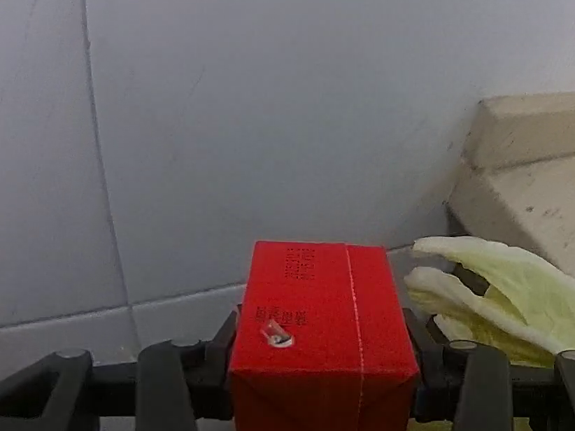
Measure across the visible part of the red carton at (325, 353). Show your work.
Real size ≈ 3.7 cm
Edge pixels: (230, 351), (415, 356)
Apparent size = √((415 − 230)² + (356 − 351)²) = 185 px
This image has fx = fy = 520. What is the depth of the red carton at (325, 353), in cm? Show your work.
Distance from the camera = focal length × real size ÷ apparent size = 520 × 3.7 ÷ 185 = 10.4 cm
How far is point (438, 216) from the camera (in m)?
0.345
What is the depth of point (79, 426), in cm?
7.1
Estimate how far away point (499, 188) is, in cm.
29.4
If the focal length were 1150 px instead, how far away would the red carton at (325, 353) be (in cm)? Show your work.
Distance from the camera = focal length × real size ÷ apparent size = 1150 × 3.7 ÷ 185 = 23.0 cm
